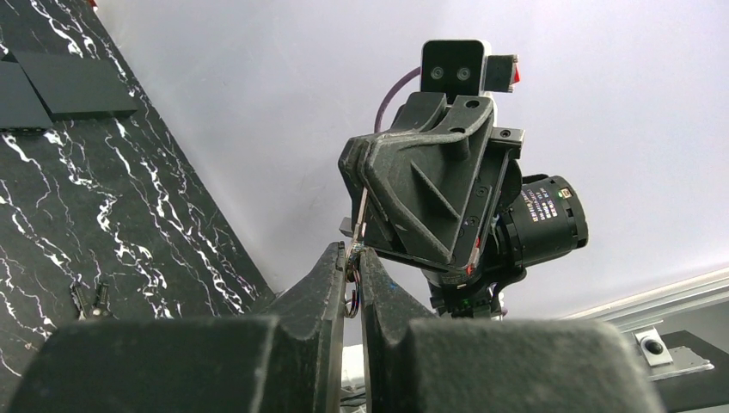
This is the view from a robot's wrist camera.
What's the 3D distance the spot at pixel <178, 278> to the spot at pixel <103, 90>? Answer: Estimated: 346 mm.
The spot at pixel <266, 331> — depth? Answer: It's about 36 mm away.
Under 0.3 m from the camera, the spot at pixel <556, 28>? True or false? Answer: false
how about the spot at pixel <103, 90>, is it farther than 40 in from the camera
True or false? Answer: false
